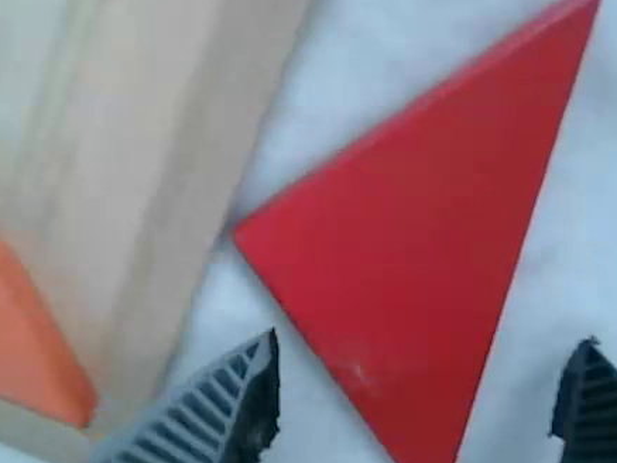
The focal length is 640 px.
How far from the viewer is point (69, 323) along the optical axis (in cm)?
12.3

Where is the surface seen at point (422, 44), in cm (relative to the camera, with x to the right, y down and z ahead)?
(1.9, -3.1, 10.8)

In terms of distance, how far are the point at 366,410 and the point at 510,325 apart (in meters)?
0.03

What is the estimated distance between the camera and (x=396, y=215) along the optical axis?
109 millimetres

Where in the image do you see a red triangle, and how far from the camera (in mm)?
[428,242], 110 mm

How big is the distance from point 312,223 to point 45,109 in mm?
50

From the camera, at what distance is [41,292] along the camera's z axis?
121 mm

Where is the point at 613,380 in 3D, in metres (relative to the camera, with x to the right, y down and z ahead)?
(0.050, 0.024, 0.104)

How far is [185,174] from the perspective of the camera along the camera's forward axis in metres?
0.11

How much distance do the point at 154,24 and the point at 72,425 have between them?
0.259 feet

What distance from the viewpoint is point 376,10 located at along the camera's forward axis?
0.350ft

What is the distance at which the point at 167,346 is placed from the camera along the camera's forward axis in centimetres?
12.3

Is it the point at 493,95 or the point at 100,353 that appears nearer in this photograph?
the point at 493,95

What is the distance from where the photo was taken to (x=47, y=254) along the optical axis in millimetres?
119

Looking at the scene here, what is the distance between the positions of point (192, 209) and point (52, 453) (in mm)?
61

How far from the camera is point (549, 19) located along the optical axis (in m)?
0.10
